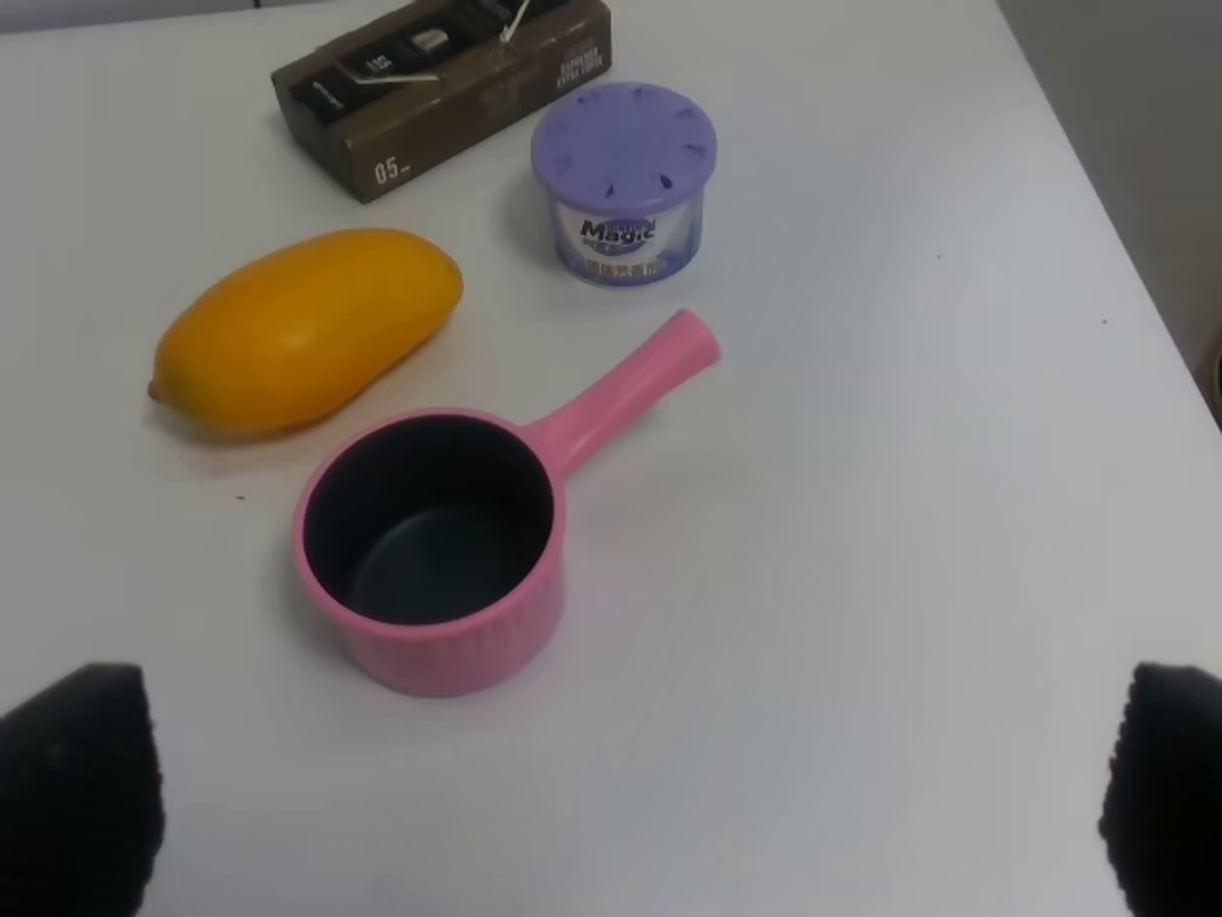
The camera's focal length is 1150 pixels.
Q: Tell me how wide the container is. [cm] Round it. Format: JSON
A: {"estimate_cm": 7}
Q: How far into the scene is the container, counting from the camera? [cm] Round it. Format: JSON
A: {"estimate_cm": 45}
